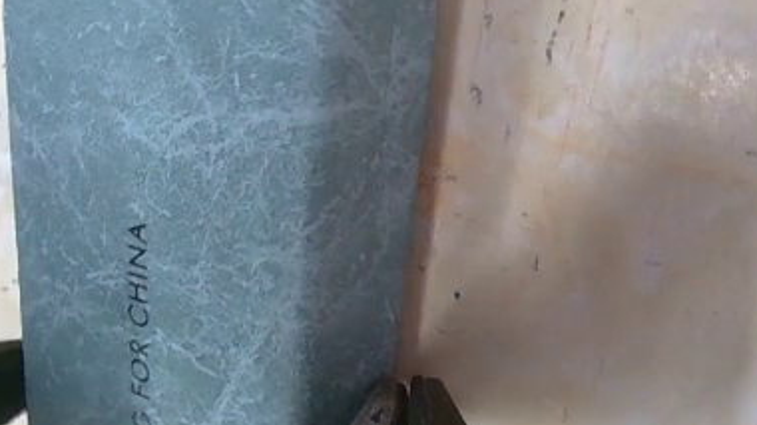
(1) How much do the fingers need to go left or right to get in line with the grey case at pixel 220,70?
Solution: 27 mm to the left
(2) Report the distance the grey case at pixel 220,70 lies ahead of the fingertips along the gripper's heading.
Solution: 14 mm
